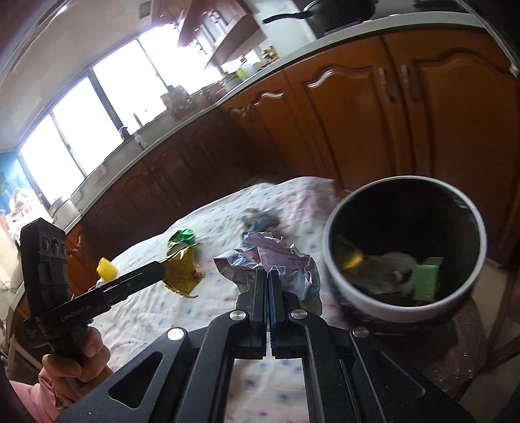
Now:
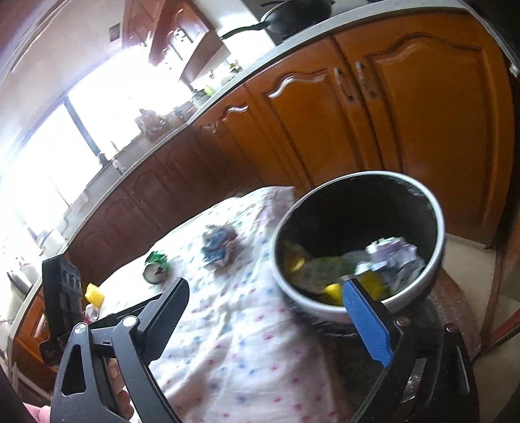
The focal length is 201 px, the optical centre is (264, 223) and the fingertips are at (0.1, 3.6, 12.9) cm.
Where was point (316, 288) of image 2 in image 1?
[372, 287]
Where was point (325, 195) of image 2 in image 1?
[375, 193]
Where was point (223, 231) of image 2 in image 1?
[266, 216]
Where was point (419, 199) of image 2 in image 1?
[463, 211]
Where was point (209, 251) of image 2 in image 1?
[250, 236]
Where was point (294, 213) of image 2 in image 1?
[345, 207]
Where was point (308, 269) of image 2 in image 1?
[362, 267]
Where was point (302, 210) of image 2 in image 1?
[352, 205]
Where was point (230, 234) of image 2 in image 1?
[274, 221]
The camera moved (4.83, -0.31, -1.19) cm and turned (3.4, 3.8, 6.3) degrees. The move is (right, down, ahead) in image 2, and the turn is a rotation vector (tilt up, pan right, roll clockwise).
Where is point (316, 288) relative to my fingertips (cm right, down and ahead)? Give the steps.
Match in image 1: (372, 287)
Lens distortion: too large to triangulate
Estimated depth ≈ 18.8 cm
Right of the camera ≈ 5.2 cm
Down from the camera ≈ 6.5 cm
Offset = (right, down, depth) - fingertips = (5.2, 6.5, 18.8) - (0.1, 3.6, 12.9) = (5.1, 2.9, 5.9) cm
Between the fingers? no
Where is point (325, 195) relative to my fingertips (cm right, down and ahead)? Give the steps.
Match in image 1: (375, 193)
Lens distortion: too large to triangulate
Estimated depth ≈ 27.8 cm
Right of the camera ≈ 8.8 cm
Down from the camera ≈ -4.1 cm
Offset = (right, down, depth) - fingertips = (8.8, -4.1, 27.8) - (0.1, 3.6, 12.9) = (8.7, -7.7, 14.9) cm
Between the fingers? no
